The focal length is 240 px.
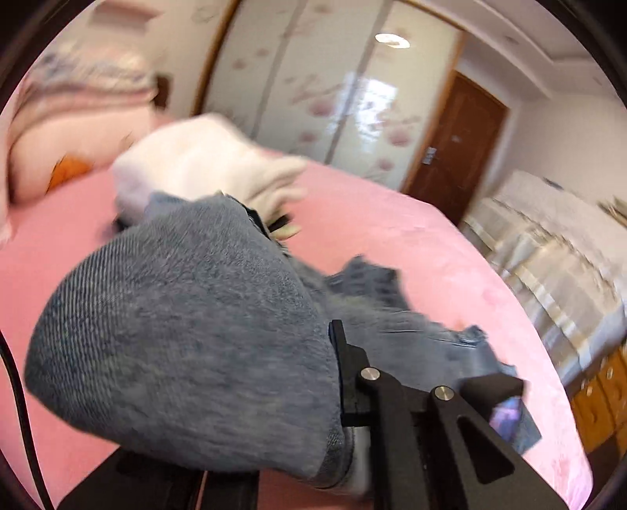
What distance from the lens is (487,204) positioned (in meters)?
1.503

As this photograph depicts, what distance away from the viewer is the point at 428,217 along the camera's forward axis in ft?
3.505

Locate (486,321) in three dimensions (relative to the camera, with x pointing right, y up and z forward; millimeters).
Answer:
(399, -126, 440)

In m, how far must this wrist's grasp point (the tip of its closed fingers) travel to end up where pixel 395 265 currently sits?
0.443

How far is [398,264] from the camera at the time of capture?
544mm

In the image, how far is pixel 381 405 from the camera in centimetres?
6.0

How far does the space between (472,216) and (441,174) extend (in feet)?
3.351

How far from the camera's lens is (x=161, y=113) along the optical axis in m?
1.119

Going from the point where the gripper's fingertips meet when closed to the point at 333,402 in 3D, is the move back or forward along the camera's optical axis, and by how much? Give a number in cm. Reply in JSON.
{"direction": "back", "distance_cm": 6.3}

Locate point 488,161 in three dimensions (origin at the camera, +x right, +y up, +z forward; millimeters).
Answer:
(2165, 1298, 2181)

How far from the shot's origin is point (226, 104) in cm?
176.7

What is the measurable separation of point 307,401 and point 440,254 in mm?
753

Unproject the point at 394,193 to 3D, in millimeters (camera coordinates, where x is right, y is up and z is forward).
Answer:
(469, 421, 1291)

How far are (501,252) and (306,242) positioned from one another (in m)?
1.392

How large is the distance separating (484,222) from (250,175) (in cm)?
183.7

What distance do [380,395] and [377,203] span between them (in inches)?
39.20

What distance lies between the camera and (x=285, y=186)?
417 millimetres

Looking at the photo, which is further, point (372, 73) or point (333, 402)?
point (372, 73)

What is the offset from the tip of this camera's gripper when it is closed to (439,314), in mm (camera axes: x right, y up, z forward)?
(247, -58, 285)

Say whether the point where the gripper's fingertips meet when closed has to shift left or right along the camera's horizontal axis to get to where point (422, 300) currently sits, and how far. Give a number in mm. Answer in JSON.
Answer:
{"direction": "right", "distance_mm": 217}

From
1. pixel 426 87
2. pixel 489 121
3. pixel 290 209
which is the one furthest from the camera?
pixel 489 121

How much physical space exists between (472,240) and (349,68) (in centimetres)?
173.3

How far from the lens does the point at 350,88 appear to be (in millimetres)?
1591

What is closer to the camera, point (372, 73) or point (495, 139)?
point (372, 73)

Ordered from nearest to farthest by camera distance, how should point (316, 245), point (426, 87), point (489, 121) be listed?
1. point (316, 245)
2. point (426, 87)
3. point (489, 121)

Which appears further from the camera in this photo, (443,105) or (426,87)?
(443,105)

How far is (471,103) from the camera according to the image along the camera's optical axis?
6.088 ft
